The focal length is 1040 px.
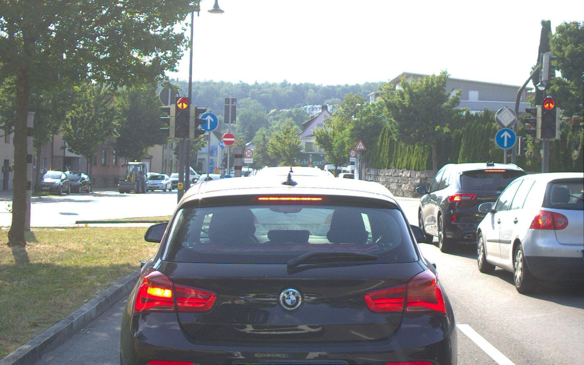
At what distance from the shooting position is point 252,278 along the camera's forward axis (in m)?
4.86

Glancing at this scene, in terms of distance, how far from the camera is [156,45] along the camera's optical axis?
1618 centimetres

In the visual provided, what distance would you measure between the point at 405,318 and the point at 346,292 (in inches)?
13.6

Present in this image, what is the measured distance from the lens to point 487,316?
10.7 meters

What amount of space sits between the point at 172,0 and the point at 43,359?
992 centimetres

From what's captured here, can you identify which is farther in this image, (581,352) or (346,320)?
(581,352)

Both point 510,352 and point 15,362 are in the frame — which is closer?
point 15,362

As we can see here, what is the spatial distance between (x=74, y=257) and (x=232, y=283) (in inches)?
459

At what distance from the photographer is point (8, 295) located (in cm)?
1108

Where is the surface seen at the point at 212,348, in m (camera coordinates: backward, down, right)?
(-4.93, 0.80, -0.37)

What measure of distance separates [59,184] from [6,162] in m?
4.22

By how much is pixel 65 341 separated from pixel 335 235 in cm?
412

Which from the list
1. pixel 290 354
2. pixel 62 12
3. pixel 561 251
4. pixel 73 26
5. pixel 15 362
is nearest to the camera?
pixel 290 354

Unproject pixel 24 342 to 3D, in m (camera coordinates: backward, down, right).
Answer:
(-8.11, 1.26, -2.07)

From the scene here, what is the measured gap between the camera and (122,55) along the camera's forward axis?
1604 centimetres

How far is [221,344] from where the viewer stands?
496 cm

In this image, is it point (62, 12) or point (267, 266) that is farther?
point (62, 12)

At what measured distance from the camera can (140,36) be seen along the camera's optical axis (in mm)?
15828

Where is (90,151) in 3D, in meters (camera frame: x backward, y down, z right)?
(-77.10, -2.03, -14.78)

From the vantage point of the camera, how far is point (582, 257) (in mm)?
11847

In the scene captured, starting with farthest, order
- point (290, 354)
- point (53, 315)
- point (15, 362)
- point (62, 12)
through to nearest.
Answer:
1. point (62, 12)
2. point (53, 315)
3. point (15, 362)
4. point (290, 354)

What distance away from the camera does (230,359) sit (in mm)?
4782

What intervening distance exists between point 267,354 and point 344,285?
486mm
